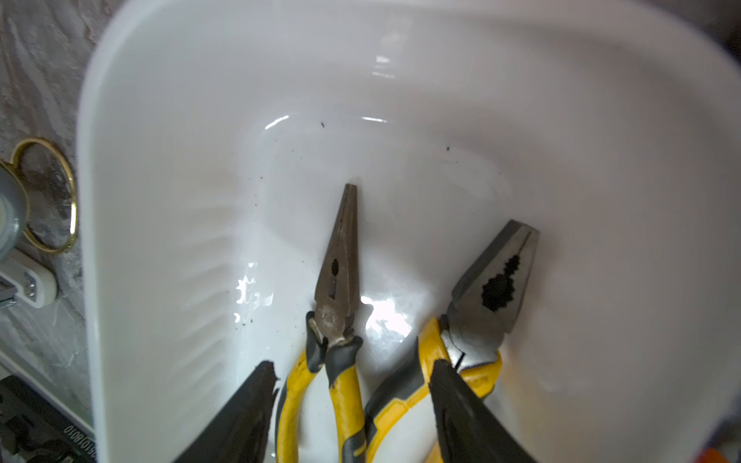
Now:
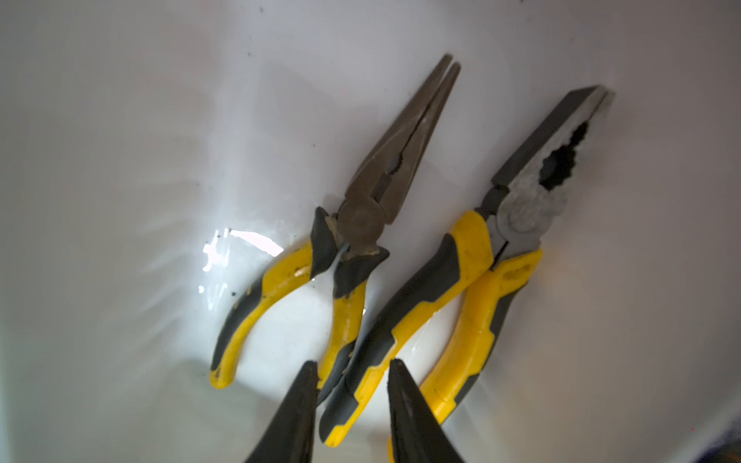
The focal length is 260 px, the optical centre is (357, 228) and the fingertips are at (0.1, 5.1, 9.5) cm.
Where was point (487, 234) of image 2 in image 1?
[443, 346]
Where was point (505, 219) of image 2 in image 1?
[458, 334]
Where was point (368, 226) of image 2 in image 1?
[334, 320]
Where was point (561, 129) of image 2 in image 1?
[494, 261]
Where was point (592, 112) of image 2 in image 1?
[520, 248]
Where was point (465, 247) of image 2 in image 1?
[425, 356]
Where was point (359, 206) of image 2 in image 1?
[324, 305]
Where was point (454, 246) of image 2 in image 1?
[417, 354]
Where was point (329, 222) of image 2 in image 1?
[310, 322]
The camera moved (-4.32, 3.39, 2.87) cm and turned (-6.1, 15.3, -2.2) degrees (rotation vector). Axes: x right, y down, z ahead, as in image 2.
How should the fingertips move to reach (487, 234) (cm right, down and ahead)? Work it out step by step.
Match in image 1: (443, 346)
Lens distortion: small
Corrected for the turn = (443, 346) rotated by (6.1, -15.3, 2.2) degrees = (365, 311)
Shift in x = 365 - 487 = -122 px
Pixels from centre = 365 - 357 = 8 px
Depth = (focal length * move right - pixels from centre * move ahead) / shift = (260 * (-4.32) - 8 * 2.87) / (-122) = (-1123.2 - 22.96) / (-122) = -1146.16 / (-122) = 9.4 cm
Right of the camera = (x - centre x) * depth / focal length = (487 - 357) * 9.4 / 260 = 4.7 cm
Down from the camera = (y - centre y) * depth / focal length = (234 - 228) * 9.4 / 260 = 0.2 cm
From the fingertips = (right, down, depth) - fingertips = (4.7, 0.2, 9.4) - (0.1, 5.1, 9.5) = (4.6, -4.9, -0.1) cm
Would the fingertips close on that exact spot? no
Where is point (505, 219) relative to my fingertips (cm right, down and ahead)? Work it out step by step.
Match in image 1: (458, 334)
Lens distortion: small
Corrected for the turn = (458, 334) rotated by (6.1, -15.3, 2.2) degrees = (379, 300)
Shift in x = 379 - 505 = -126 px
Pixels from centre = 379 - 357 = 22 px
Depth = (focal length * move right - pixels from centre * move ahead) / shift = (260 * (-4.32) - 22 * 2.87) / (-126) = (-1123.2 - 63.14) / (-126) = -1186.34 / (-126) = 9.4 cm
Right of the camera = (x - centre x) * depth / focal length = (505 - 357) * 9.4 / 260 = 5.4 cm
Down from the camera = (y - centre y) * depth / focal length = (219 - 228) * 9.4 / 260 = -0.3 cm
From the fingertips = (right, down, depth) - fingertips = (5.4, -0.3, 9.4) - (0.1, 5.1, 9.5) = (5.3, -5.4, -0.1) cm
Would the fingertips close on that exact spot? no
